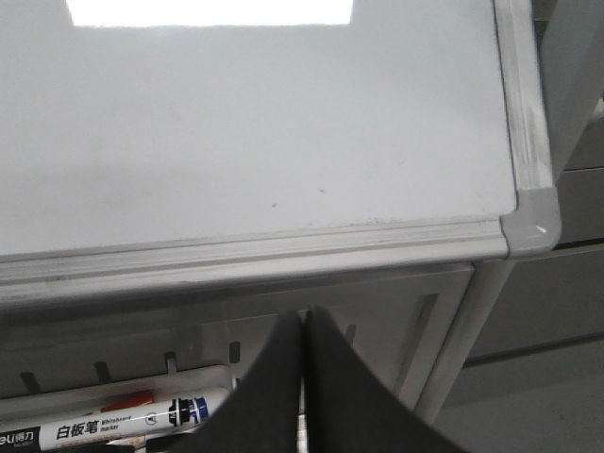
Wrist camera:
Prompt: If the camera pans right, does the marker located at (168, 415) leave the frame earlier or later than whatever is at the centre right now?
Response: earlier

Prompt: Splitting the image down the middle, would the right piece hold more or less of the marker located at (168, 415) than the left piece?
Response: less

